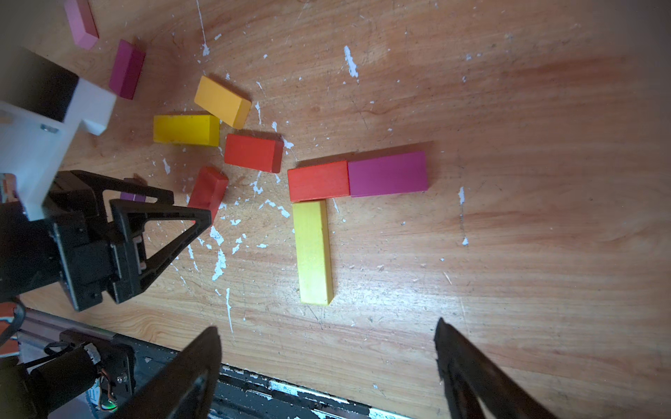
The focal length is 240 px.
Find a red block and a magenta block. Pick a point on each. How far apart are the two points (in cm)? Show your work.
Red block: pixel (252, 153), depth ≈ 23.2 cm
Magenta block: pixel (395, 173), depth ≈ 18.4 cm
Gap across the image ≈ 12.9 cm
Depth gap = 23.2 − 18.4 = 4.8 cm
Distance = √(gap across the image² + depth gap²) = √(12.9² + 4.8²) = 13.8 cm
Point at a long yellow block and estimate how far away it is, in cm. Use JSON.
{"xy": [194, 130], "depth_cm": 25.6}
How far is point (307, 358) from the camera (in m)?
0.241
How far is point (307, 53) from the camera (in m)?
0.223
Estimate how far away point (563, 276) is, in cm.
16.2
